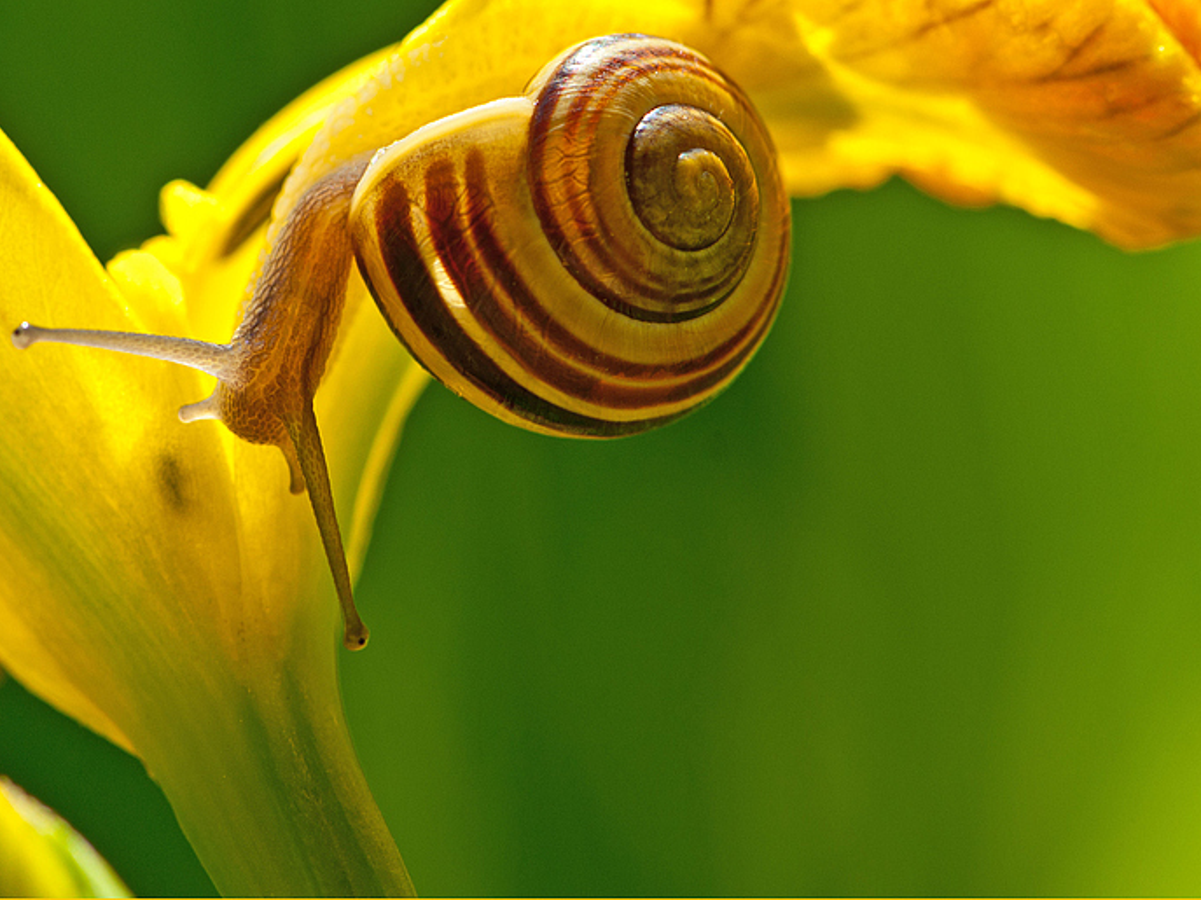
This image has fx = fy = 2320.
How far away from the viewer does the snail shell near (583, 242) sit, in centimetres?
Around 10.2 cm.

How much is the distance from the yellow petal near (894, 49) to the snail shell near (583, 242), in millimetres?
Around 19 mm.

